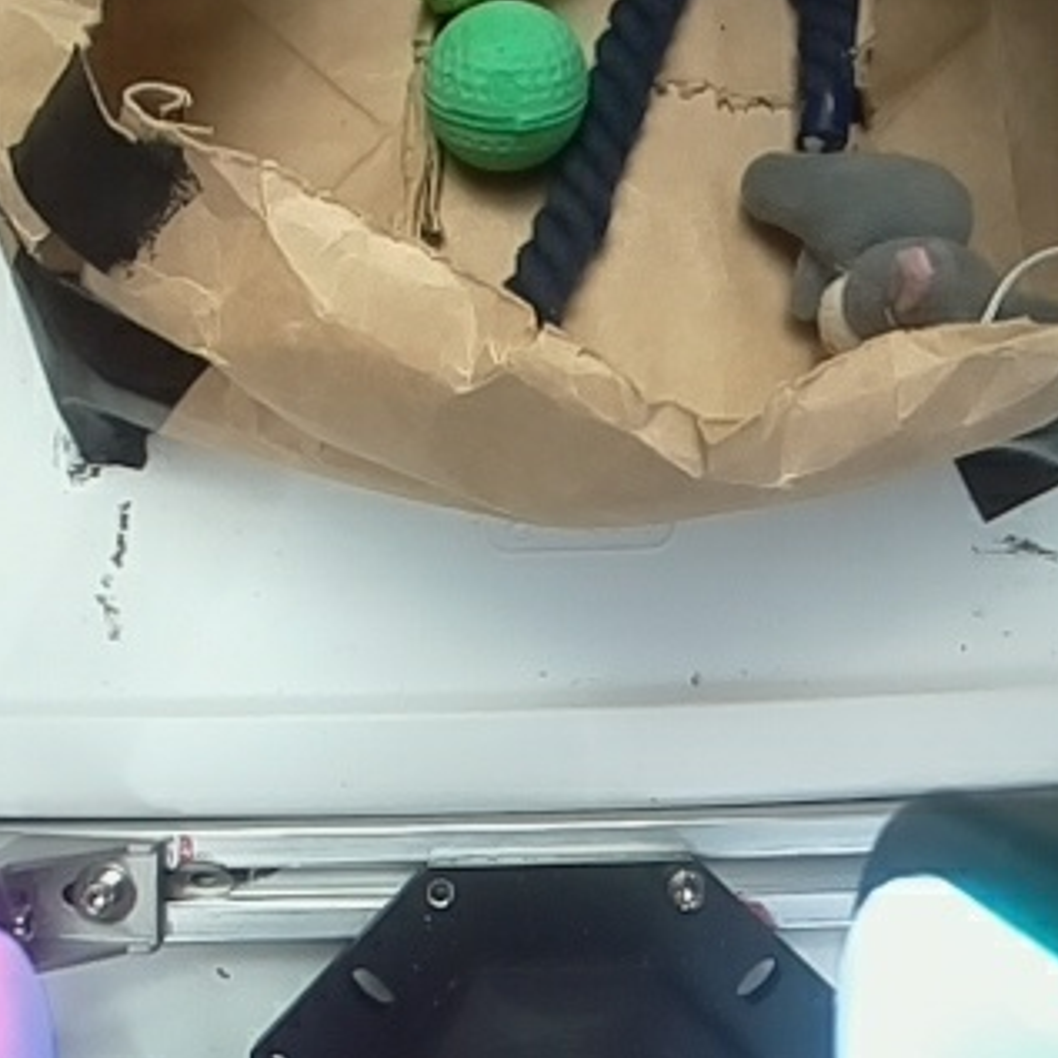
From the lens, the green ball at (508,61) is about 254 millimeters away.
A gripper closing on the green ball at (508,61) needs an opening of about 38 millimeters.
